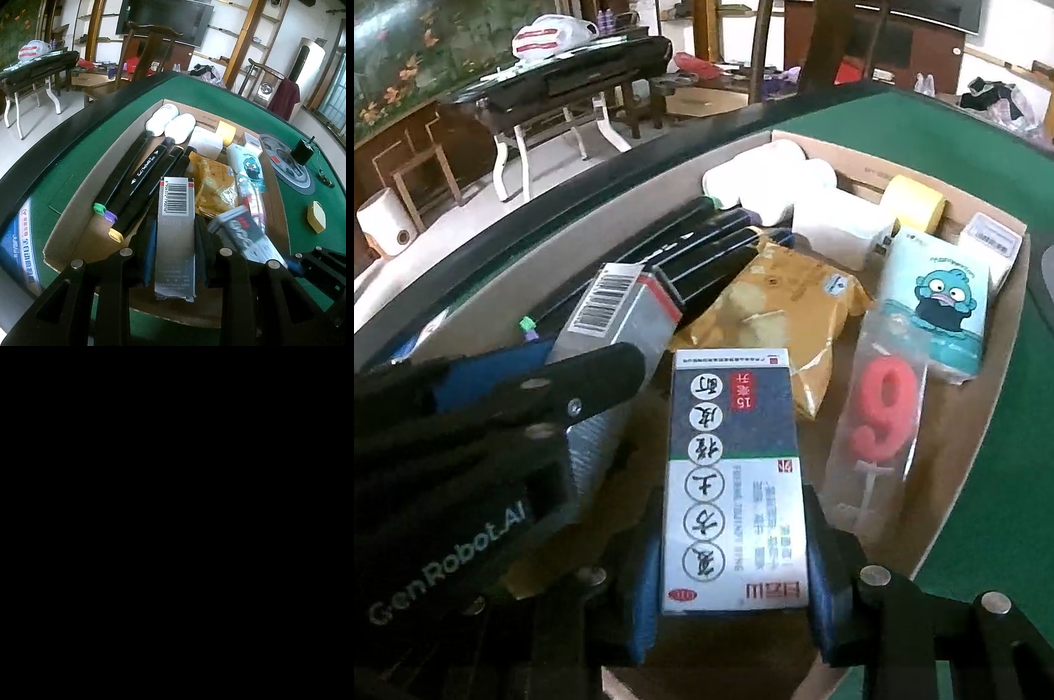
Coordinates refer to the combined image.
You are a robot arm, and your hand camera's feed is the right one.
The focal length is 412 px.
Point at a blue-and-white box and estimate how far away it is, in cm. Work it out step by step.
Position in the image: (733, 479)
Edges: (665, 483), (801, 481)
Apparent span = sqrt((801 - 665)^2 + (483 - 481)^2) = 136 px
Physical span ≈ 3.4 cm
Depth = focal length * physical span / apparent span = 412 * 3.4 / 136 = 10.3 cm
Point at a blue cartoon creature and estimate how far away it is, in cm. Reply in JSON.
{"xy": [944, 293], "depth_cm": 16.6}
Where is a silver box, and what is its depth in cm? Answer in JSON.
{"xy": [610, 333], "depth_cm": 12.7}
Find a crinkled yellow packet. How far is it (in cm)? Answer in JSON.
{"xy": [778, 306], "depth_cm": 15.1}
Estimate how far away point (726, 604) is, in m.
0.085
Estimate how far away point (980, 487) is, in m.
0.142
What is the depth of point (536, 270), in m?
0.178
